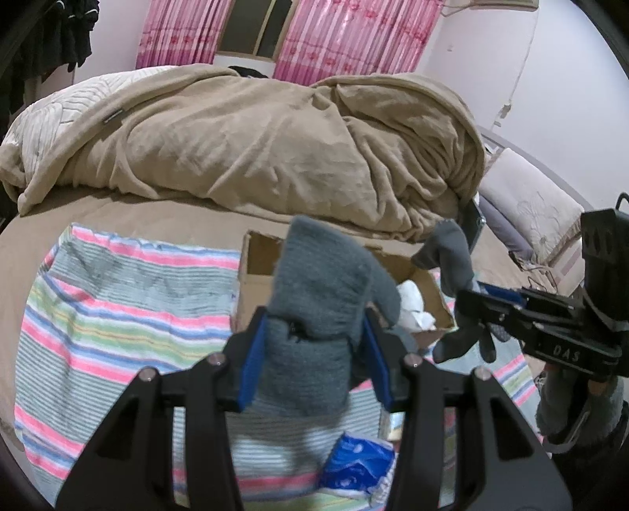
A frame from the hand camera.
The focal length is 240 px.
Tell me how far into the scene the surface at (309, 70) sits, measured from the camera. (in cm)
approx. 205.6 cm
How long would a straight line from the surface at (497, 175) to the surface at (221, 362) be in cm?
approx. 166.8 cm
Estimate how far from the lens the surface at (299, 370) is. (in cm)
approx. 9.3 cm
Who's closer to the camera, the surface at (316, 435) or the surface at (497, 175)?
the surface at (316, 435)
